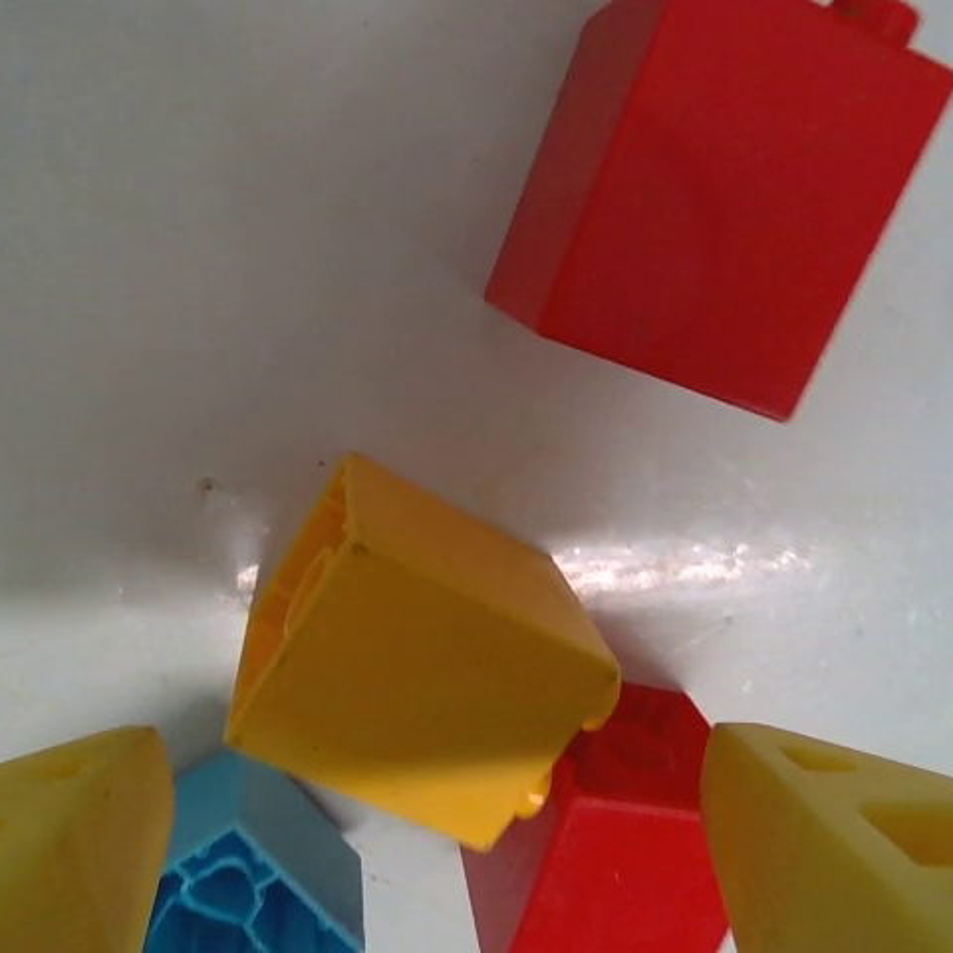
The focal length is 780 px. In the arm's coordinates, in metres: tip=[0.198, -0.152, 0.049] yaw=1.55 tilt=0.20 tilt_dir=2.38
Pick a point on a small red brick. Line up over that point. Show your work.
Small red brick: at (612, 842)
Spot straight below the gripper: (432, 755)
Error right in the image ~ 0.024 m
Error up in the image ~ -0.017 m
Image right, in the arm's axes = (cos(yaw), sin(yaw)) = (cos(1.55), sin(1.55)) = (0.021, 1.000)
Image up, in the arm's axes = (-sin(yaw), cos(yaw)) = (-1.000, 0.021)
Move = error right * image right + error up * image up = 0.024 * (0.021, 1.000) + (-0.017) * (-1.000, 0.021) = (0.018, 0.024) m
Goal = tip + move = (0.198, -0.152) + (0.018, 0.024) = (0.216, -0.128) m
Length of the move = sqrt(0.018**2 + 0.024**2) = 0.030 m
Lined up before the move (within 0.02 m)? 0.030 >= 0.02, so no
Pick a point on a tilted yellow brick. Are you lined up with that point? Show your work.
Tilted yellow brick: at (413, 666)
Spot straight below the gripper: (432, 755)
Error right in the image ~ -0.002 m
Error up in the image ~ 0.013 m
Image right, in the arm's axes = (cos(yaw), sin(yaw)) = (cos(1.55), sin(1.55)) = (0.021, 1.000)
Image up, in the arm's axes = (-sin(yaw), cos(yaw)) = (-1.000, 0.021)
Move = error right * image right + error up * image up = -0.002 * (0.021, 1.000) + 0.013 * (-1.000, 0.021) = (-0.013, -0.002) m
Goal = tip + move = (0.198, -0.152) + (-0.013, -0.002) = (0.185, -0.154) m
Length of the move = sqrt((-0.013)**2 + (-0.002)**2) = 0.013 m
Lined up (within 0.02 m)? 0.013 < 0.02, so yes
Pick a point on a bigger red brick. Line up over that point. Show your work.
Bigger red brick: at (719, 199)
Spot straight below the gripper: (432, 755)
Error right in the image ~ 0.030 m
Error up in the image ~ 0.064 m
Image right, in the arm's axes = (cos(yaw), sin(yaw)) = (cos(1.55), sin(1.55)) = (0.021, 1.000)
Image up, in the arm's axes = (-sin(yaw), cos(yaw)) = (-1.000, 0.021)
Move = error right * image right + error up * image up = 0.030 * (0.021, 1.000) + 0.064 * (-1.000, 0.021) = (-0.063, 0.031) m
Goal = tip + move = (0.198, -0.152) + (-0.063, 0.031) = (0.135, -0.121) m
Length of the move = sqrt((-0.063)**2 + 0.031**2) = 0.070 m
Lined up before the move (within 0.02 m)? 0.070 >= 0.02, so no
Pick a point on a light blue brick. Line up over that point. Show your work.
Light blue brick: at (251, 882)
Spot straight below the gripper: (432, 755)
Error right in the image ~ -0.026 m
Error up in the image ~ -0.038 m
Image right, in the arm's axes = (cos(yaw), sin(yaw)) = (cos(1.55), sin(1.55)) = (0.021, 1.000)
Image up, in the arm's axes = (-sin(yaw), cos(yaw)) = (-1.000, 0.021)
Move = error right * image right + error up * image up = -0.026 * (0.021, 1.000) + (-0.038) * (-1.000, 0.021) = (0.037, -0.027) m
Goal = tip + move = (0.198, -0.152) + (0.037, -0.027) = (0.235, -0.179) m
Length of the move = sqrt(0.037**2 + (-0.027)**2) = 0.046 m
Lined up before the move (within 0.02 m)? 0.046 >= 0.02, so no
